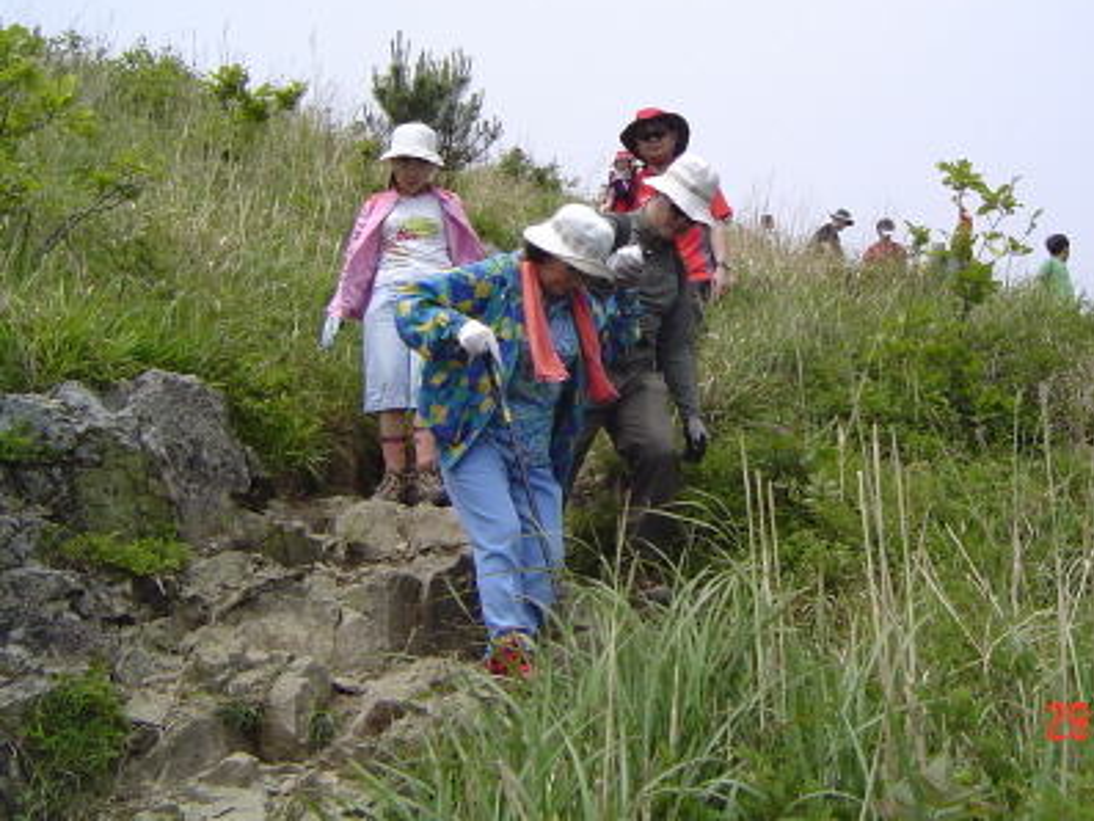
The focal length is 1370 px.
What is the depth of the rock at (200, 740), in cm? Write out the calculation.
Edge pixels: (137, 768), (240, 716)
True size ≈ 36.0 cm
Size in the image = √((240 - 137)² + (768 - 716)²) = 115 px
Depth = focal length · true size / size in the image = 1370 · 36.0 / 115 = 428.9 cm
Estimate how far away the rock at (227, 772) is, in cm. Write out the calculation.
Edge pixels: (205, 774), (258, 778)
True size ≈ 16.0 cm
Size in the image = √((258 - 205)² + (778 - 774)²) = 53 px
Depth = focal length · true size / size in the image = 1370 · 16.0 / 53 = 413.6 cm
